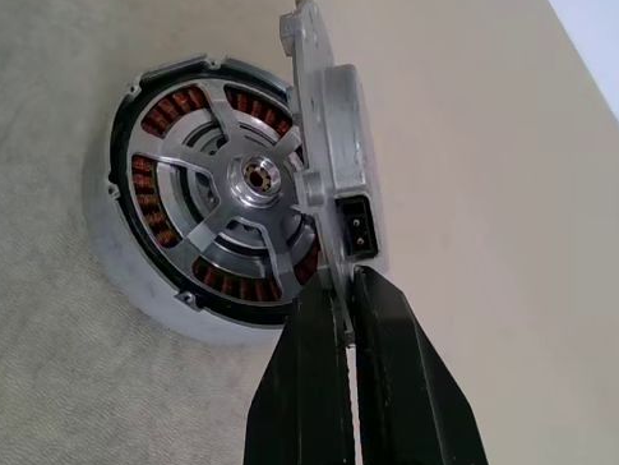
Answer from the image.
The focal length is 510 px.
Q1. Is the camera closer to the spot at (234,294) than to the grey lid @ (329,142)?
A: No B: Yes
A1. A

Q2. At what distance from the camera does the spot at (439,409) appear?
A: 12 centimetres B: 36 centimetres C: 7 centimetres D: 21 centimetres
A2. C

Q3. Report the depth value at the silver spoked rotor @ (218,187).
A: 27 centimetres B: 14 centimetres
A3. B

Q4. Looking at this photo, what's the depth of the motor housing @ (128,253)?
A: 8 centimetres B: 4 centimetres C: 13 centimetres D: 3 centimetres
A4. C

Q5. Distance of the spot at (81,23) from the lens?
A: 36 centimetres B: 17 centimetres
A5. B

Q6. what depth is the spot at (319,176) at
A: 6 centimetres B: 9 centimetres C: 14 centimetres
A6. B

